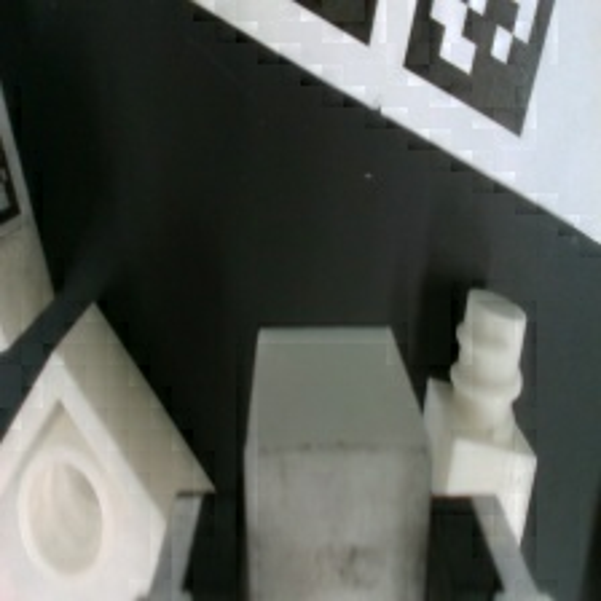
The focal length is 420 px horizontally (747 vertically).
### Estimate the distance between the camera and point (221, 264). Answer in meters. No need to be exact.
0.17

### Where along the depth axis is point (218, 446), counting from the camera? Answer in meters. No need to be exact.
0.18

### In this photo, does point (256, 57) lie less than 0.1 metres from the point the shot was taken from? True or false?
false

